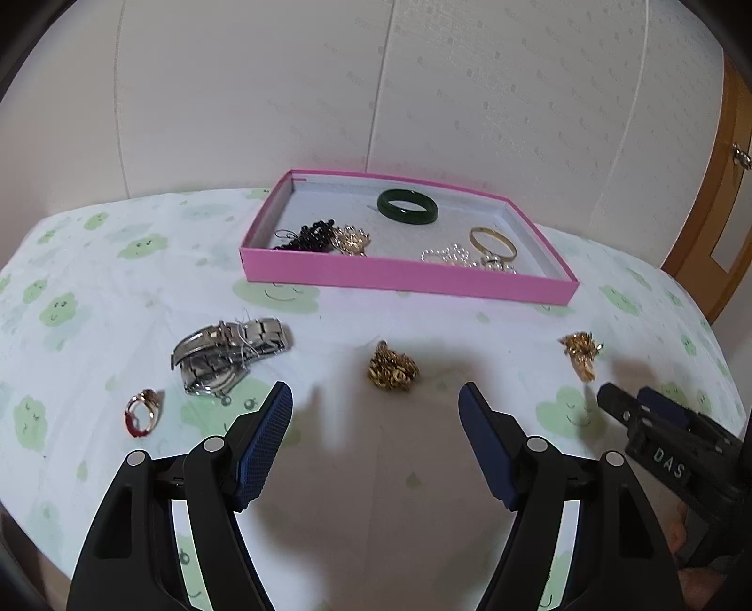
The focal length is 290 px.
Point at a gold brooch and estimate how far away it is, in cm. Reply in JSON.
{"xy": [390, 370], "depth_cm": 16.4}
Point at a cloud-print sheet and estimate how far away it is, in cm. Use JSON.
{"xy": [377, 510], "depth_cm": 11.2}
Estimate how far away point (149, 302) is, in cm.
17.7
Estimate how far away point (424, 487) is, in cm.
12.2
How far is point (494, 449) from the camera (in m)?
0.078
